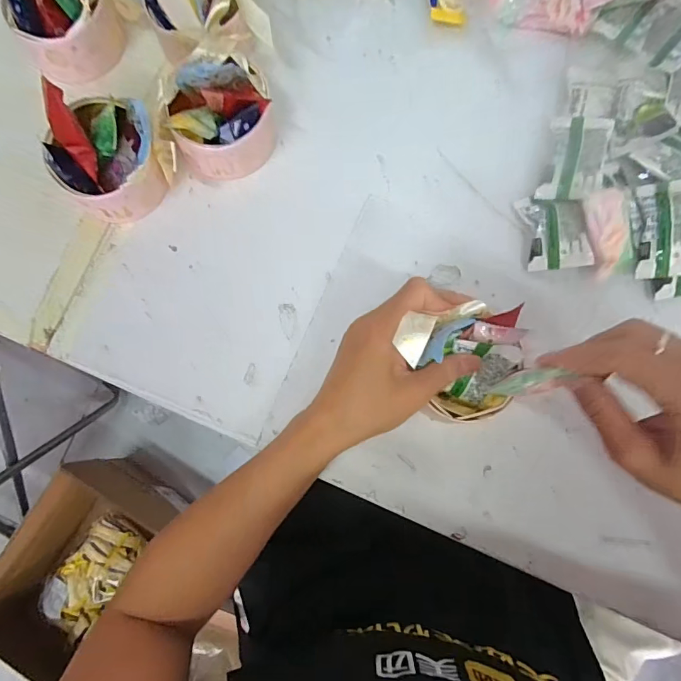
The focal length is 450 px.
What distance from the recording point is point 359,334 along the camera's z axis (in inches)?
11.97

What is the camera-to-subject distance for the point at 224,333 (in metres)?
0.37

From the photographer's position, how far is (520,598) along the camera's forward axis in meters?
0.50

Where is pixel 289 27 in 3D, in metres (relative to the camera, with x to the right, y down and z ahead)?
(-0.048, -0.275, 0.431)

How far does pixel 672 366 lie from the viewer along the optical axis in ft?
0.74

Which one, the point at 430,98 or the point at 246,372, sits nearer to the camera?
the point at 246,372

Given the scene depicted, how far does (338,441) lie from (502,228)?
228 mm

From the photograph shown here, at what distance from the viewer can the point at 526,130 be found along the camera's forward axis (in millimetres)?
400

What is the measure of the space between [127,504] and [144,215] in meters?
0.79

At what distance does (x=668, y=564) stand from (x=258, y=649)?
38.2cm

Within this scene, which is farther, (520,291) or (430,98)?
(430,98)

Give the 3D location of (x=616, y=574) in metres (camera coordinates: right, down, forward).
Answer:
(0.212, 0.181, 0.335)

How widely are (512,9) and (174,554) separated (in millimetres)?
524

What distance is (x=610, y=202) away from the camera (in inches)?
13.84

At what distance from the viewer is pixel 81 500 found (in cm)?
106.6

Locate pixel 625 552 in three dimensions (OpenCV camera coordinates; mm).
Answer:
(218, 164, 336)

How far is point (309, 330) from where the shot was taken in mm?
370

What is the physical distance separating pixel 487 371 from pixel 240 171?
25.2cm

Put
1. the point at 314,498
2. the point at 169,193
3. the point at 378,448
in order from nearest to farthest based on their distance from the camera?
the point at 378,448
the point at 169,193
the point at 314,498

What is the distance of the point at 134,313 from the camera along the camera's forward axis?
37.0 cm

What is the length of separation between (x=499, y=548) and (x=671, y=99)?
380 millimetres

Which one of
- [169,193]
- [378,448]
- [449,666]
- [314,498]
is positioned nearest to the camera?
[449,666]

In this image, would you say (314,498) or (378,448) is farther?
(314,498)
